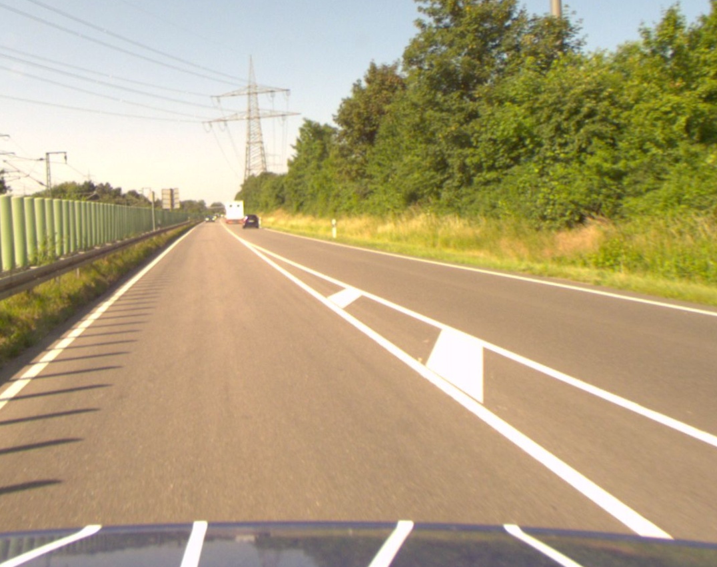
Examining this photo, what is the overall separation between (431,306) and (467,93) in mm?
19675

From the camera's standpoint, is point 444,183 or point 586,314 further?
point 444,183

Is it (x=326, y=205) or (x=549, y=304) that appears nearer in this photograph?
(x=549, y=304)

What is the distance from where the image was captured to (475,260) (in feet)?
67.2

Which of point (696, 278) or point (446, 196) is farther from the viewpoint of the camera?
point (446, 196)

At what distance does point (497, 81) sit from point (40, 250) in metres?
19.6

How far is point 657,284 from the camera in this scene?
14172mm

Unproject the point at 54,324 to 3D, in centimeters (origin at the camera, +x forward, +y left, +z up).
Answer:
(835, 453, -66)

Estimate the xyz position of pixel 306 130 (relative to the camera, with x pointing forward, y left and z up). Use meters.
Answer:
(62.23, 5.61, 15.72)

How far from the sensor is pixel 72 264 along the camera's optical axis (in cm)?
1145

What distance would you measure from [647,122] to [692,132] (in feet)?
3.10

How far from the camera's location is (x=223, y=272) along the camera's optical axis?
1691 cm

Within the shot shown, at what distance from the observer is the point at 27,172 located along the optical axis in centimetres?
4186

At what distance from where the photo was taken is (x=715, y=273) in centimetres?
1333

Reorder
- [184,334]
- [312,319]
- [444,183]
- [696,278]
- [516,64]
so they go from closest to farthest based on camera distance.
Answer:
1. [184,334]
2. [312,319]
3. [696,278]
4. [516,64]
5. [444,183]

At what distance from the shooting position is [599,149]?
62.6ft

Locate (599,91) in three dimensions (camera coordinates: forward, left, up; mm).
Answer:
(19760, -6716, 5709)

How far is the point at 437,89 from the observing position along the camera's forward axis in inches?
999

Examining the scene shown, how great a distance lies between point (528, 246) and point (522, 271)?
17.3 feet

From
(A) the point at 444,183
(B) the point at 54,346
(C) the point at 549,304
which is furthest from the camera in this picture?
(A) the point at 444,183

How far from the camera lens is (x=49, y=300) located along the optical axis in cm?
1015

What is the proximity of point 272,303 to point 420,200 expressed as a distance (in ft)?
72.4

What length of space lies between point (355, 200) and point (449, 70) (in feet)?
68.7
